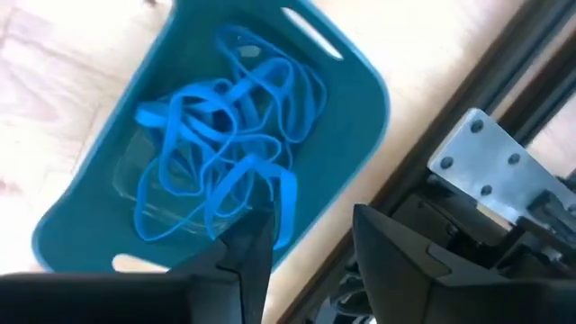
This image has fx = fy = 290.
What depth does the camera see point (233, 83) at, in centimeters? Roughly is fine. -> 15 centimeters
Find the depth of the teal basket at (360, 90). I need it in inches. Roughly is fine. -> 5 inches
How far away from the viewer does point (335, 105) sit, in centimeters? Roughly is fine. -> 17 centimeters
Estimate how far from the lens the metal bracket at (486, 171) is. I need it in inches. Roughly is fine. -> 9 inches
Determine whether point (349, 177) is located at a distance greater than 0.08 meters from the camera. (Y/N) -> Y
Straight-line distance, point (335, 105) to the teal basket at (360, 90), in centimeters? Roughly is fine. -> 3 centimeters
